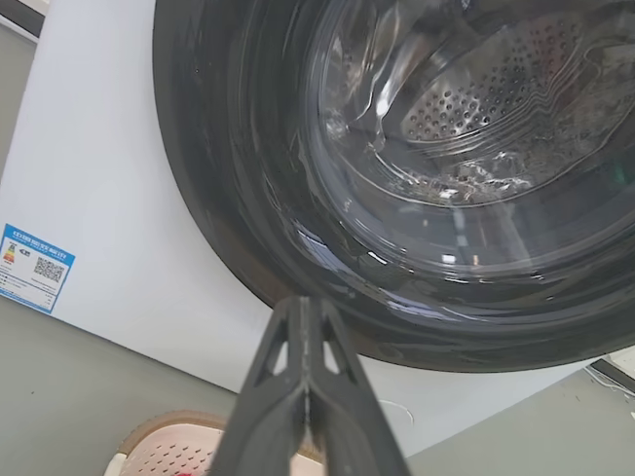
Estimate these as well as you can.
1. Taking depth into account, what's the distance between point (x=27, y=278) and point (x=389, y=351), in millimetres?
352
2. Taking depth into account, what's the distance between point (x=223, y=323) and point (x=378, y=223), in millimetres?
195
3. Taking depth into account, what's the distance between point (x=52, y=287) and point (x=290, y=243), in millimetres?
252
4. What depth would a depth sensor at the camera report for point (x=27, y=278), in millimetres?
449
5. Need the farther of point (x=52, y=287) and point (x=290, y=243) from the camera.
point (x=52, y=287)
